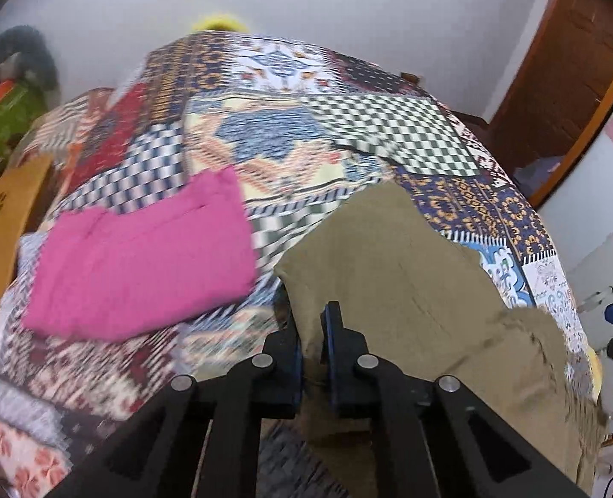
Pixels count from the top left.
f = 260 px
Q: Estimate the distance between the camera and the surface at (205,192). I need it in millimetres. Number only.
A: 240
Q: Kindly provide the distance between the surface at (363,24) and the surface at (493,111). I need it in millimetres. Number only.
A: 1422
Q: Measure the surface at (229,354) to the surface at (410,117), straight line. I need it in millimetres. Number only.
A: 429
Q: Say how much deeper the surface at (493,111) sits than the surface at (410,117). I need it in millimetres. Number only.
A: 1204
